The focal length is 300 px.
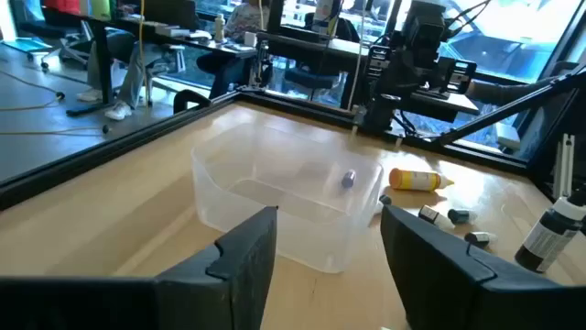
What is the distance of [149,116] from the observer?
8.386ft

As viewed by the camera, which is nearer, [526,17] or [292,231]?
[292,231]

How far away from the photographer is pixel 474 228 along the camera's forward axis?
0.433 metres

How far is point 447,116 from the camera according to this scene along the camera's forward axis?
957 mm

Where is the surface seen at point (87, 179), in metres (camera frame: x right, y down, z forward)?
(-0.252, 0.014, 0.356)

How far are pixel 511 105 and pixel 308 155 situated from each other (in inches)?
20.03

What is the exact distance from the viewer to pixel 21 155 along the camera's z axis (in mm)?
1747

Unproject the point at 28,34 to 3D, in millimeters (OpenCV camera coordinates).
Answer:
(-3065, -1528, 3373)

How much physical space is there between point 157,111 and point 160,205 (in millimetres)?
2632

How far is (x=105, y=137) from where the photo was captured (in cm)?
213.6

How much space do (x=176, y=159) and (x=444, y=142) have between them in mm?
588

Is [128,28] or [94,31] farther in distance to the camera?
[94,31]

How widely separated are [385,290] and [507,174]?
551 millimetres

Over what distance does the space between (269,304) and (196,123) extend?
421 mm

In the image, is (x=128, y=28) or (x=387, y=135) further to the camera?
(x=128, y=28)

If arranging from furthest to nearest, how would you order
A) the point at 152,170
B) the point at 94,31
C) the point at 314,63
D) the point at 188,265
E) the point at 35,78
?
the point at 35,78
the point at 94,31
the point at 314,63
the point at 152,170
the point at 188,265

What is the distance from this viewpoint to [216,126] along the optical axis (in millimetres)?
585

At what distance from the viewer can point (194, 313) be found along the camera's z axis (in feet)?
0.146

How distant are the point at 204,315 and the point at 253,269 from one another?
0.026 m

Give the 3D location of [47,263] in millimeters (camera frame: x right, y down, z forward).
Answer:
(-208, 80, 245)

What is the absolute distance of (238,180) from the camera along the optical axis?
425 millimetres

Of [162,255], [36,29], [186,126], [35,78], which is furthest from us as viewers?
[36,29]

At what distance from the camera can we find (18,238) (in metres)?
0.262
